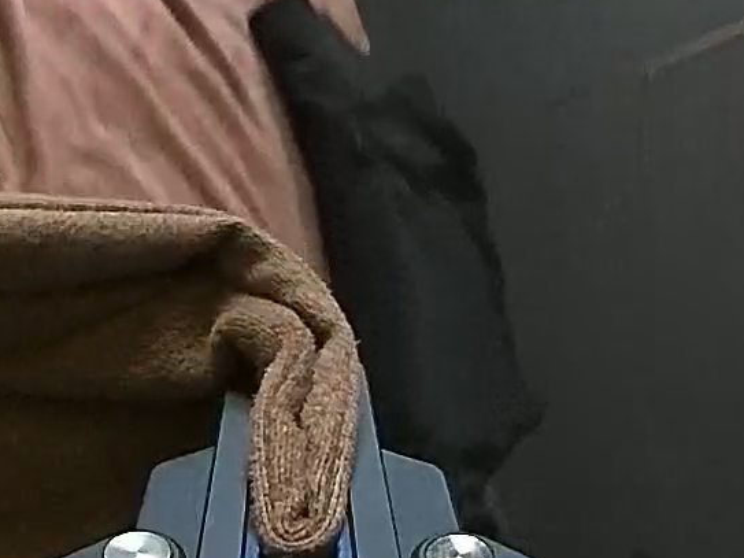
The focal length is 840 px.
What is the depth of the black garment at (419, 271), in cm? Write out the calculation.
True size ≈ 31.7 cm
Edge pixels: (346, 38), (487, 485)
Size in pixels = √((487 - 346)² + (485 - 38)²) = 469 px
Depth = focal length · true size / size in pixels = 840 · 31.7 / 469 = 56.8 cm
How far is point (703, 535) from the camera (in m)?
1.203
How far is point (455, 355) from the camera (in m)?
0.544
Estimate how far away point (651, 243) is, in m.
1.269
